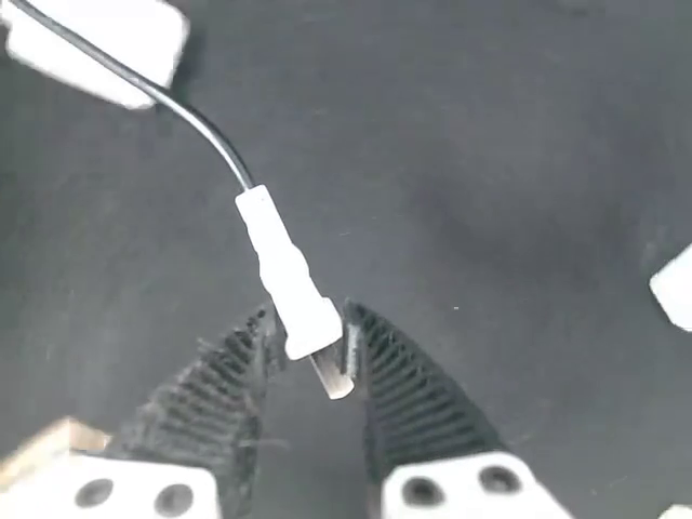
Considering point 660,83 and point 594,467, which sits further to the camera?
point 594,467

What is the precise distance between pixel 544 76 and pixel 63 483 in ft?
0.731

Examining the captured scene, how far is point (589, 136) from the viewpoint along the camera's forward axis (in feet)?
0.741

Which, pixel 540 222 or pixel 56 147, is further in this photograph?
pixel 540 222

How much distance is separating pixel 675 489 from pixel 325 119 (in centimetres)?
28.3

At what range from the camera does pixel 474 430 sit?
0.086 meters

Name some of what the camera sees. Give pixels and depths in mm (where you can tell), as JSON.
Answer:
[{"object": "white block", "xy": [103, 37], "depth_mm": 172}, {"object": "white two-prong plug", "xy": [287, 281]}]

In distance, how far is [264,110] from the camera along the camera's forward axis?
0.657 feet

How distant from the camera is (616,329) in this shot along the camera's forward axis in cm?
25.1

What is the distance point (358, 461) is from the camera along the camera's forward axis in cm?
24.3

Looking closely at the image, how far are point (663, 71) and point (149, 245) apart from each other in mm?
242

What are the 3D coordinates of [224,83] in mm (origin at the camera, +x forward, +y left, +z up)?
(196, 46, 67)

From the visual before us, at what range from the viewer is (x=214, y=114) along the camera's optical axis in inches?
7.80

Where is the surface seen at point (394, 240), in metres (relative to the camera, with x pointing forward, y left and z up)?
(0.221, -0.024, 0.005)

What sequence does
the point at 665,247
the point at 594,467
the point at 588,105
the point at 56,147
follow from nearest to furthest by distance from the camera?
the point at 56,147 < the point at 588,105 < the point at 665,247 < the point at 594,467

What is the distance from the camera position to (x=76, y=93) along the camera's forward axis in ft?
0.623

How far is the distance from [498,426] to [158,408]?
21.0 centimetres

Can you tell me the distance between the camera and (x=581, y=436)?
26.3 centimetres
